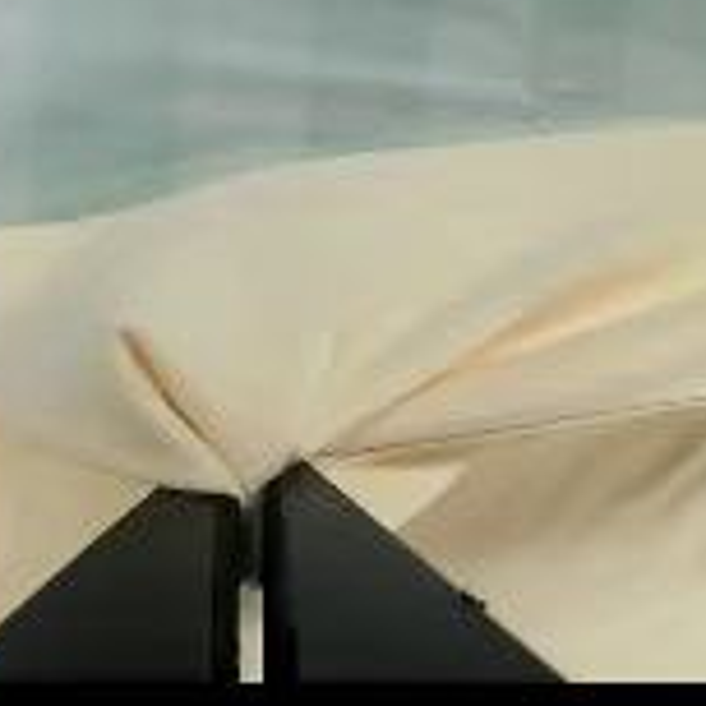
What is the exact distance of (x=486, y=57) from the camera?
1.090ft

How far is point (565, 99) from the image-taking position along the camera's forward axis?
0.35 meters

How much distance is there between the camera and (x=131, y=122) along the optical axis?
0.28 metres

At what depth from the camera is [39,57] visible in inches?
10.46

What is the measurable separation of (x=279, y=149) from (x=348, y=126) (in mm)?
23

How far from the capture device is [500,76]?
1.102 ft

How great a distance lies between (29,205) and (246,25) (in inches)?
3.00

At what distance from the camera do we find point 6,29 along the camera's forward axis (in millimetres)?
261

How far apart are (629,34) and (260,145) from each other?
13.6 cm

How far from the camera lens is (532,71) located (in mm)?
342

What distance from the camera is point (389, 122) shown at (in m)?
0.32

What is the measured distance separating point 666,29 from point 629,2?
18 mm

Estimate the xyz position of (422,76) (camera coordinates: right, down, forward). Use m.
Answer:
(0.020, -0.080, 0.322)

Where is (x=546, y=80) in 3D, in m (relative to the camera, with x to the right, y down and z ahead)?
(0.060, -0.084, 0.345)

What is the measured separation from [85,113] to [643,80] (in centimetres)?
18.7

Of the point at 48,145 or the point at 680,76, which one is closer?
the point at 48,145

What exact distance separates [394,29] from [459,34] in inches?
0.87

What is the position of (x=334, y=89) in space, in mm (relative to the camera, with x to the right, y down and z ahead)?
(-5, -74, 308)

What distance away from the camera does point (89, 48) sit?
0.891 ft
